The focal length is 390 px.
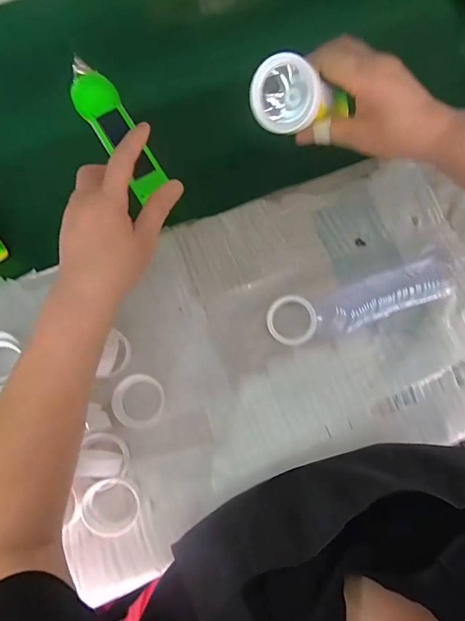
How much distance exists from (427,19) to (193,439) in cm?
62.5

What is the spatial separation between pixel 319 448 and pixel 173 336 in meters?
0.196

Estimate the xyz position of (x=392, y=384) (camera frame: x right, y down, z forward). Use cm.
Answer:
(17.4, 8.1, 40.4)

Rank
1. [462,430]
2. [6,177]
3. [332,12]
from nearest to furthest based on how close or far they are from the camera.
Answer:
[462,430]
[6,177]
[332,12]

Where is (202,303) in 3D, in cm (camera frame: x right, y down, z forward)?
(-3.2, -0.7, 44.2)

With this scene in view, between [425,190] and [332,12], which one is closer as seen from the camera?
[425,190]

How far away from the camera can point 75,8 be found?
1.773ft

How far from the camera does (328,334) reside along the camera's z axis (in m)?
0.420

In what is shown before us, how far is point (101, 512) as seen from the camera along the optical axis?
1.262 feet

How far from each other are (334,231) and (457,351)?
19.3 cm

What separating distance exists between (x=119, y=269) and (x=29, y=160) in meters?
0.311

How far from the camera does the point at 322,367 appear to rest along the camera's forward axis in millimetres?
415

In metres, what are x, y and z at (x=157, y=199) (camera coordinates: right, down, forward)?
(-0.063, -0.095, 0.353)

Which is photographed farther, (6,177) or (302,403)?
(6,177)

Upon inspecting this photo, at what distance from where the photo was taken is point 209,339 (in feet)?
1.423

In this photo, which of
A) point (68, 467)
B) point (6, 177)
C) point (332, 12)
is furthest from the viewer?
point (332, 12)

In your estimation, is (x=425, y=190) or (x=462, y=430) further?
(x=425, y=190)

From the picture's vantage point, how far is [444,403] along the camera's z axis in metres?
0.393

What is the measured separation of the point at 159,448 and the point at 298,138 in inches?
13.06

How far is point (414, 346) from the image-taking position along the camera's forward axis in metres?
0.414

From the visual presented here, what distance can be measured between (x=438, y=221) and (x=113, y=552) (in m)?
0.494

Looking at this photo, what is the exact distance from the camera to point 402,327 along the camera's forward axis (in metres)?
0.422

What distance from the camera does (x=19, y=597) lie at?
0.752 ft
